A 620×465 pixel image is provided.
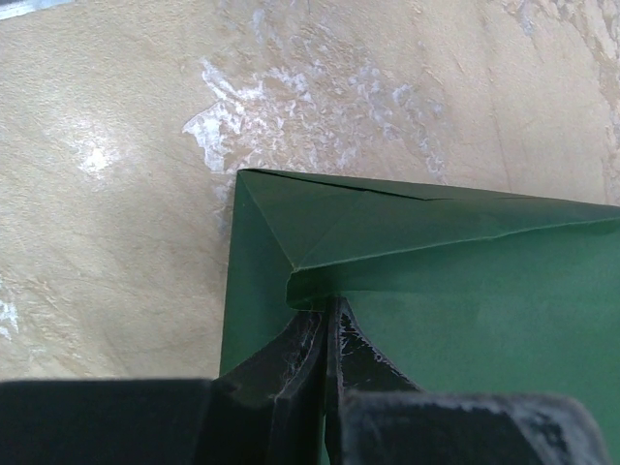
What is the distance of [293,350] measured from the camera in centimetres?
9.4

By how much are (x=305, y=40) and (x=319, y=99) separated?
0.03 meters

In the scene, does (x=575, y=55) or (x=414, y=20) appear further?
(x=575, y=55)

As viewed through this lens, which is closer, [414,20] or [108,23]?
[108,23]

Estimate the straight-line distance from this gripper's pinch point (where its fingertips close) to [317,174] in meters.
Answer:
0.06

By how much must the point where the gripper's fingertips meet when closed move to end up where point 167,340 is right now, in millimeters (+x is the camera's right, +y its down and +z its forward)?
(-63, 18, 23)

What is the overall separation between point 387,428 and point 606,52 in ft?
1.01

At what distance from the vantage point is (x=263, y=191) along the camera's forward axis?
0.17 meters

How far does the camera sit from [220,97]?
0.560 ft

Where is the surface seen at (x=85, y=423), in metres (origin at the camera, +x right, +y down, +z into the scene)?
(-0.017, 0.014, 0.032)

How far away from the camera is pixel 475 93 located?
0.21 m

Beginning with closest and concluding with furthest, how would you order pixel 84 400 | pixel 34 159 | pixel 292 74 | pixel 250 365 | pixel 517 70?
pixel 84 400 → pixel 250 365 → pixel 34 159 → pixel 292 74 → pixel 517 70

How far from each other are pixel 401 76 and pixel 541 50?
97 millimetres

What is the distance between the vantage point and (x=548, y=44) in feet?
0.75

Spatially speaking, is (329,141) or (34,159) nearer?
(34,159)

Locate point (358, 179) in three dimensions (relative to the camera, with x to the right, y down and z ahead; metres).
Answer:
(0.023, -0.024, 0.190)

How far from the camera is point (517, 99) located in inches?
8.76

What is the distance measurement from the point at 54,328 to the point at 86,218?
4.1 centimetres

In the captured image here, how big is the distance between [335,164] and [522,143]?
116 mm

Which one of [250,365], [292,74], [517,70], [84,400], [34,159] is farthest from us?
[517,70]

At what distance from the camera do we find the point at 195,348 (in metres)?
0.17

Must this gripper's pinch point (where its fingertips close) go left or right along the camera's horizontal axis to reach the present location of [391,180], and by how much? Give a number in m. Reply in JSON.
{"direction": "right", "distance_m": 0.033}

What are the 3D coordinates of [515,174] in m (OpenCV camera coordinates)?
(0.117, -0.033, 0.226)

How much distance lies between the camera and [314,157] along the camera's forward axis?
18.6cm

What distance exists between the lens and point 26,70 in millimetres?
150

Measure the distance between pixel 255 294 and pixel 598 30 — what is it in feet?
0.85

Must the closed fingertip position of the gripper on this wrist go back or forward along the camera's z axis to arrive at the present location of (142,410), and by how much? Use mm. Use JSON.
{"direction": "back", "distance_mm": 115}
